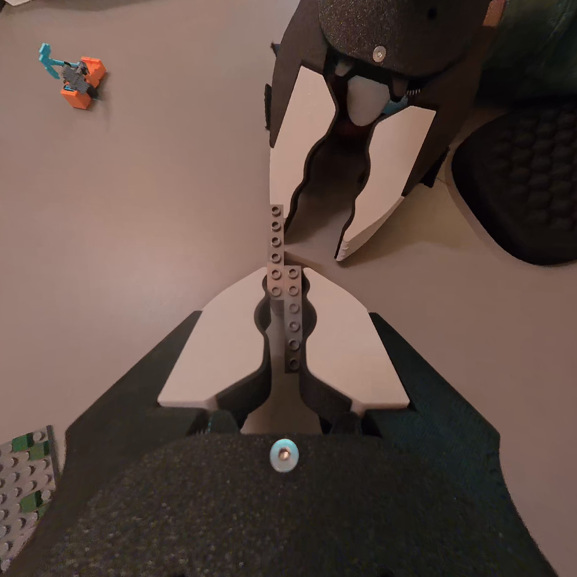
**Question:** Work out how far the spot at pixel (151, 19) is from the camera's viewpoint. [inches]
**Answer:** It's about 9.0 in away.

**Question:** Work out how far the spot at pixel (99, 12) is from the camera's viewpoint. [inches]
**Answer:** It's about 8.9 in away.

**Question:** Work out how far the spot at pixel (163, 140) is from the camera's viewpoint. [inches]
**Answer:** It's about 7.8 in away.

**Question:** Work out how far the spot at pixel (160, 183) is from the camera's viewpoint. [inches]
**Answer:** It's about 7.5 in away.

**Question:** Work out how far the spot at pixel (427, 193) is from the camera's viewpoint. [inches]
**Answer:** It's about 7.8 in away.

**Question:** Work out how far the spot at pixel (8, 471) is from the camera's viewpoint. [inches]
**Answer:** It's about 5.5 in away.

